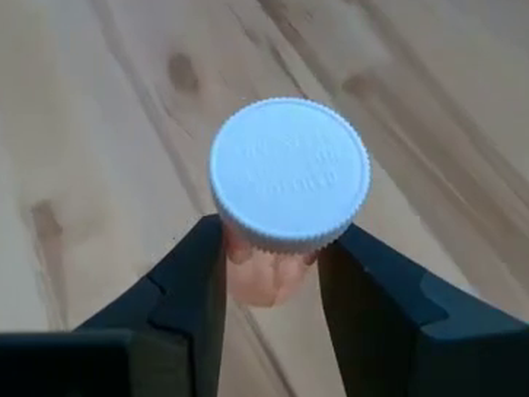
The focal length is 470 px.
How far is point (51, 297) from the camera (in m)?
0.236
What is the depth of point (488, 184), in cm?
22.5
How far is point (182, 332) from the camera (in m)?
0.059
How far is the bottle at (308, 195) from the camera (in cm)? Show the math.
Real size ≈ 2.3 cm
Opposite edges: (219, 211), (367, 186)
Apparent size = √((367 − 219)² + (211 − 186)²) = 150 px
Distance = focal length × real size ÷ apparent size = 470 × 2.3 ÷ 150 = 7.2 cm
